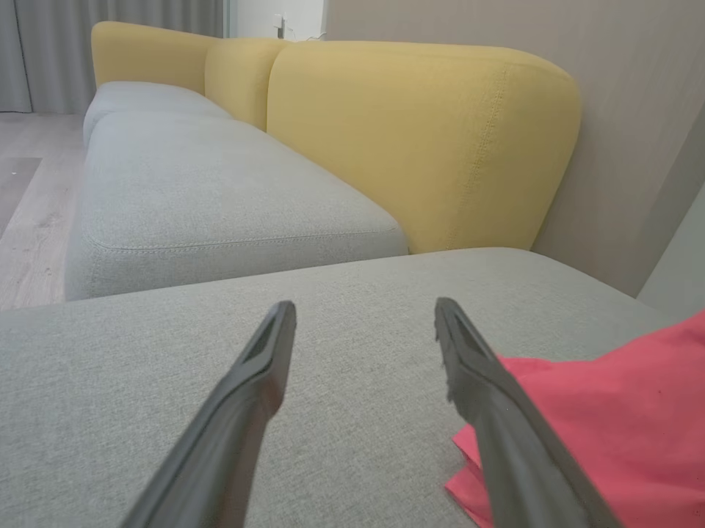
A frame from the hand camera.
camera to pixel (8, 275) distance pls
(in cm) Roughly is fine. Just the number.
93
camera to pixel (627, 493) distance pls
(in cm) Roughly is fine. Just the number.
18
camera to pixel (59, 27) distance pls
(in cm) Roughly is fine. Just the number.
268
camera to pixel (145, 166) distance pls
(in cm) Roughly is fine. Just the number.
71
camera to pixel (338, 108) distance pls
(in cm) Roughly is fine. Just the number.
102
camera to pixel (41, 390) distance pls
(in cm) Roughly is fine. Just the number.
21
